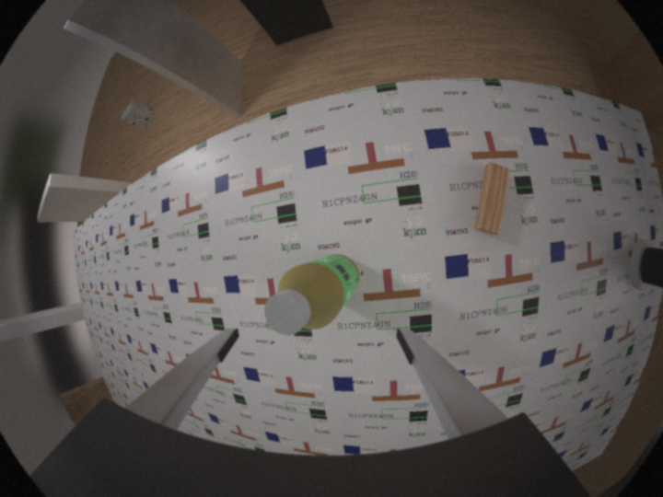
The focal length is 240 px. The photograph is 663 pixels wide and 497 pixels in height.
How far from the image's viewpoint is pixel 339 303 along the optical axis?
0.616ft

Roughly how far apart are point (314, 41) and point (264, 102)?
1.690 ft

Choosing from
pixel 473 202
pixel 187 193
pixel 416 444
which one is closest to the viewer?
pixel 473 202

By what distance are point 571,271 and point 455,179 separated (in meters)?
0.22

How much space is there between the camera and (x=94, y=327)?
59.4 centimetres

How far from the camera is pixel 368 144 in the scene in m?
0.28

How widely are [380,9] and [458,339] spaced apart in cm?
177.2

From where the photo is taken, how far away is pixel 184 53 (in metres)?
0.69

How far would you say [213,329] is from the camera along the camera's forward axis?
362 mm

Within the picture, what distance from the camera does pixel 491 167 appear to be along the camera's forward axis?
0.22 m

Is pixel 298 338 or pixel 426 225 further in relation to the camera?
pixel 298 338

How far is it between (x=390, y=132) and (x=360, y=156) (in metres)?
0.05

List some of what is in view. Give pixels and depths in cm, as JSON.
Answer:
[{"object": "block", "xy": [493, 199], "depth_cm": 21.9}, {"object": "bottle", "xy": [312, 294], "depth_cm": 17.0}]

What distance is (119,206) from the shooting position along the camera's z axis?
44.6 cm

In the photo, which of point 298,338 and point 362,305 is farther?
point 298,338

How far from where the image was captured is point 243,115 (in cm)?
119.5

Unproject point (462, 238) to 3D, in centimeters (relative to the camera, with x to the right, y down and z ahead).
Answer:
(15.7, -1.2, 25.2)

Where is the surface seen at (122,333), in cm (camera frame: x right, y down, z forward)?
(-64.3, 26.2, 48.9)
